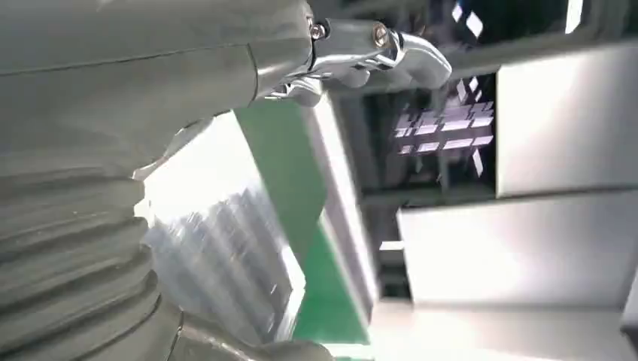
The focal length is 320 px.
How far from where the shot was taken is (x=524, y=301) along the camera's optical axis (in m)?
2.425

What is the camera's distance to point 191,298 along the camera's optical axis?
27.7 cm

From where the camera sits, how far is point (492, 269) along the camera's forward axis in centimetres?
241.9

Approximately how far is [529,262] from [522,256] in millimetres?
70

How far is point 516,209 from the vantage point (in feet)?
7.313

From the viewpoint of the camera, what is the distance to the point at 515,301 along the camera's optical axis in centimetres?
244.7

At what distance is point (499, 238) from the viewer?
2331mm

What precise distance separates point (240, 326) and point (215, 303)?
49mm

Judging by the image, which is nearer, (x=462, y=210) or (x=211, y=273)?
(x=211, y=273)

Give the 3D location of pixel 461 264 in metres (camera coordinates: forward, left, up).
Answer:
(2.483, -1.058, -0.639)

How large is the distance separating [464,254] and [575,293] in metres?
0.791

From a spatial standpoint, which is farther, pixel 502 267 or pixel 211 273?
pixel 502 267

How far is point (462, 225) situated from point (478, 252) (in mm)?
247

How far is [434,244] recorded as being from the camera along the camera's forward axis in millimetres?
2505

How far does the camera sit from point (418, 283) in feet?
8.750

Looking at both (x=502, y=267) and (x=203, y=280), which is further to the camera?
(x=502, y=267)

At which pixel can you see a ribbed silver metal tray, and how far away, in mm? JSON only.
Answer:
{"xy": [226, 263], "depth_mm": 328}

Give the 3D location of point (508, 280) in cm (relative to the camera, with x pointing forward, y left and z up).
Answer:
(240.9, -138.8, -74.8)
